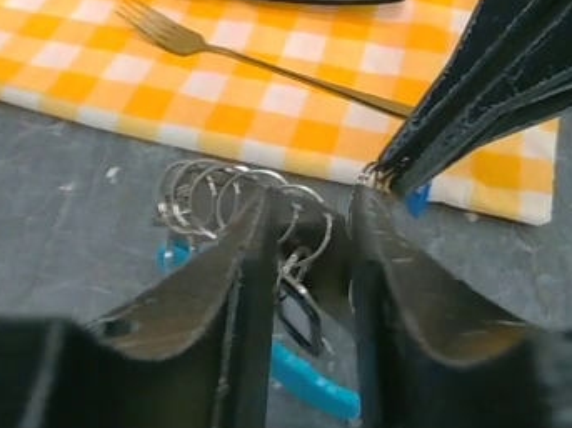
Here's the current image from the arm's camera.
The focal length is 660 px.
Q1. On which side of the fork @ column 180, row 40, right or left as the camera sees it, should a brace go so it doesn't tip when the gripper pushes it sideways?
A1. Left.

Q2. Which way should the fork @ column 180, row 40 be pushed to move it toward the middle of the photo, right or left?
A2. Right.

